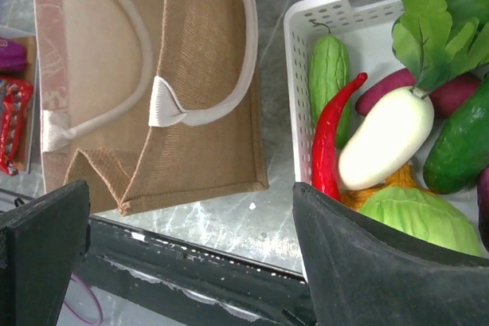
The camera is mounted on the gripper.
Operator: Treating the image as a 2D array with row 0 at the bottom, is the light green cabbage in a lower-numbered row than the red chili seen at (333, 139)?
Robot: Yes
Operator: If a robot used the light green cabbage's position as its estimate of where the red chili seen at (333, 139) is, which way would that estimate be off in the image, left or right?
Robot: Right
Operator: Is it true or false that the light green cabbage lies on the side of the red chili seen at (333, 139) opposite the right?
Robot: False
